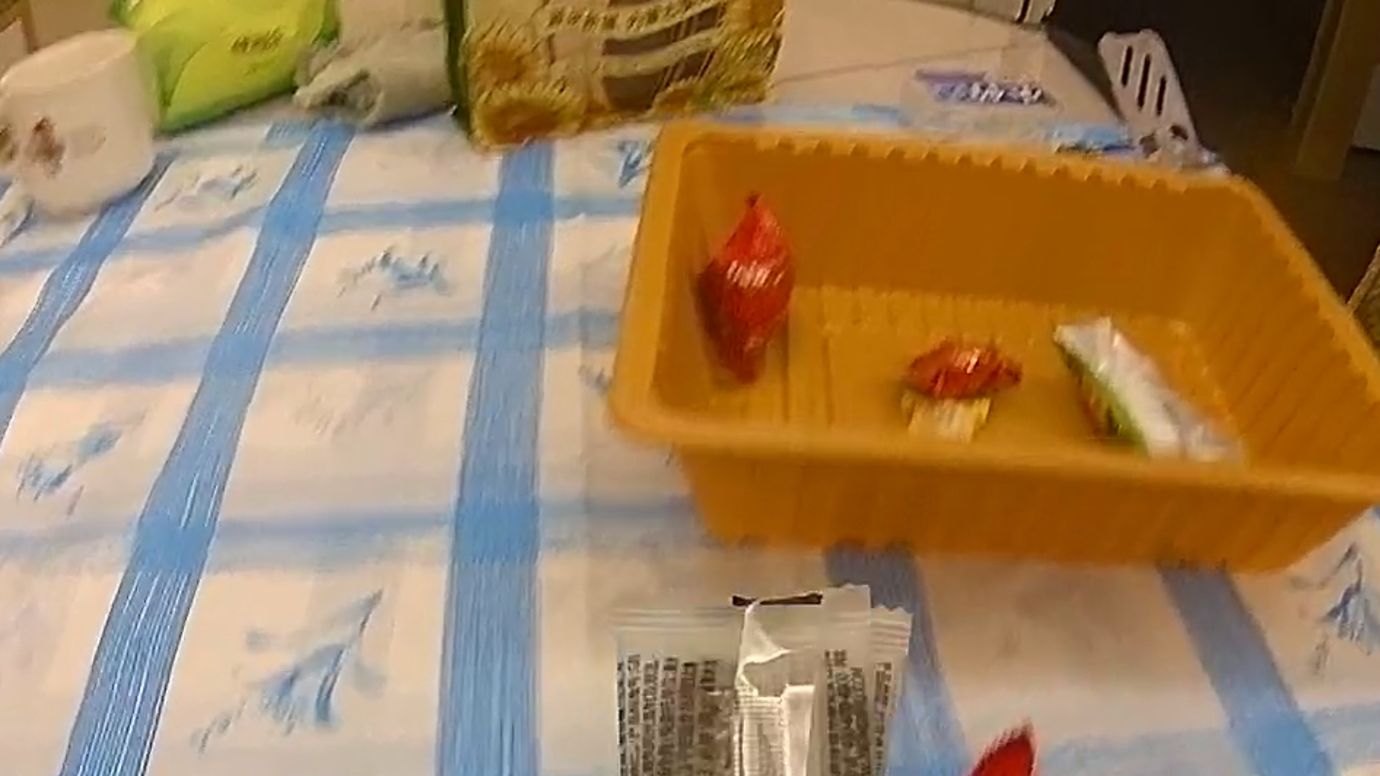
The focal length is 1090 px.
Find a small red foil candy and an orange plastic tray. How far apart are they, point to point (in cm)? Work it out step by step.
Small red foil candy: pixel (751, 277), depth ≈ 39.5 cm
Orange plastic tray: pixel (922, 244), depth ≈ 45.8 cm
Difference across the image ≈ 8.1 cm
Depth difference = 45.8 - 39.5 = 6.3 cm
Straight-line distance = sqrt(difference across the image^2 + depth difference^2) = sqrt(8.1^2 + 6.3^2) = 10.3 cm
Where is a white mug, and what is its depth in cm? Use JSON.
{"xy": [63, 126], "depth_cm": 46.0}
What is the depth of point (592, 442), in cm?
38.7
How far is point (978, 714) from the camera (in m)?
0.313
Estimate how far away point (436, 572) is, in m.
0.337
